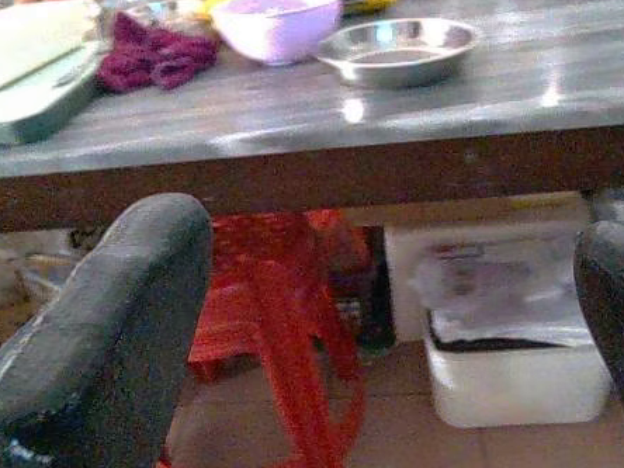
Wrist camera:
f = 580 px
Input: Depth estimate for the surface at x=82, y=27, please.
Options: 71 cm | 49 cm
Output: 71 cm
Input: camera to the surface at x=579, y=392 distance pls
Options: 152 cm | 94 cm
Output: 94 cm
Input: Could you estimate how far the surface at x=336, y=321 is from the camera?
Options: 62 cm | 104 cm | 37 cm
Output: 104 cm
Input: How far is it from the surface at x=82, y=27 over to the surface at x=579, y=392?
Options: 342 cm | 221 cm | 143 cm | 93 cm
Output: 93 cm
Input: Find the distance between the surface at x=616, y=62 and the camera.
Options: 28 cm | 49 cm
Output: 49 cm
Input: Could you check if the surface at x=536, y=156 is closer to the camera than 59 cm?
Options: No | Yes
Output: Yes
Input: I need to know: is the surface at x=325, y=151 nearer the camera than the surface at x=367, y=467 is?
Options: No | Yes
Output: Yes
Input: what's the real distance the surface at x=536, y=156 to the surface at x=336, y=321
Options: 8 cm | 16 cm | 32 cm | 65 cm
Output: 65 cm
